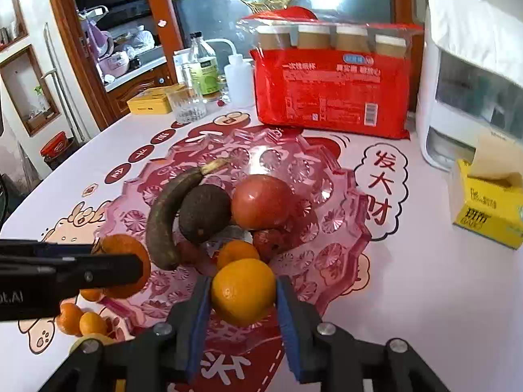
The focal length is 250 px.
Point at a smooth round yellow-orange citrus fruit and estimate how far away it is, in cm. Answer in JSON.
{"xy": [243, 291], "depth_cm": 10.7}
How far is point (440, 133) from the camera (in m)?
0.265
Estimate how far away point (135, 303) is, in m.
0.185
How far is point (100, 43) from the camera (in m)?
0.984
